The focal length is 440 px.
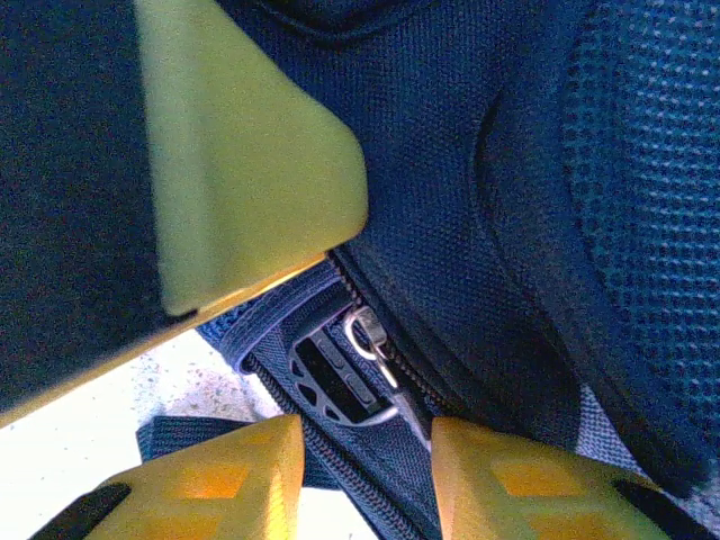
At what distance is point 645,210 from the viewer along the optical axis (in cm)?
6.2

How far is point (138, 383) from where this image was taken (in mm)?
201

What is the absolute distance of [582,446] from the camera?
0.079 m

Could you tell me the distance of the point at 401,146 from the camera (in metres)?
0.077

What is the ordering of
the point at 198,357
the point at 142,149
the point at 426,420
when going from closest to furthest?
the point at 142,149 → the point at 426,420 → the point at 198,357

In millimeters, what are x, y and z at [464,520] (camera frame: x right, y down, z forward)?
(16, 39, 68)

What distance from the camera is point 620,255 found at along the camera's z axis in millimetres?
60

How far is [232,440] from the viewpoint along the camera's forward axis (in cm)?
7.8

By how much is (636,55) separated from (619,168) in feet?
0.054

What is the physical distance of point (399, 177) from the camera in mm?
77

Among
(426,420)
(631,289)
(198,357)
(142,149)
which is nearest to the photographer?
(142,149)

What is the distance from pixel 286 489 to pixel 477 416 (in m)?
0.038

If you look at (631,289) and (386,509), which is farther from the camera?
(386,509)

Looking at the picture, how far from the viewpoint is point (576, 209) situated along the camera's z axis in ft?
0.197

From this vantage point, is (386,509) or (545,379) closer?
(545,379)

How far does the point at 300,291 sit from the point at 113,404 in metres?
0.152

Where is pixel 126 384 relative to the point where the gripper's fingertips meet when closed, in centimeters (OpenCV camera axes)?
(-11.0, 1.6, 10.9)

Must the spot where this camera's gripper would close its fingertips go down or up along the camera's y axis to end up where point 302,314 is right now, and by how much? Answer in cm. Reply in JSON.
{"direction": "up", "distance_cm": 2.5}

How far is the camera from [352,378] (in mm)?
106

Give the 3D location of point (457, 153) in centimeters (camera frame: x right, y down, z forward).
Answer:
(1.6, -2.1, 7.5)

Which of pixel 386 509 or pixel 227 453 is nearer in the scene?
pixel 227 453

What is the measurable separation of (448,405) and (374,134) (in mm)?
53

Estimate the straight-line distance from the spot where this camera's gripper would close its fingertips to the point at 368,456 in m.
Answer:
0.023

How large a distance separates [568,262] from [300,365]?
7.1 centimetres

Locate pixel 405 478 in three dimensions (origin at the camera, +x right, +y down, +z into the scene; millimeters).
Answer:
(11, 51, 109)

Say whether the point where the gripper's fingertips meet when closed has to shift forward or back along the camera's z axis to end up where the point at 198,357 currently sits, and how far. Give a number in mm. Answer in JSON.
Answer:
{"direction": "forward", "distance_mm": 105}
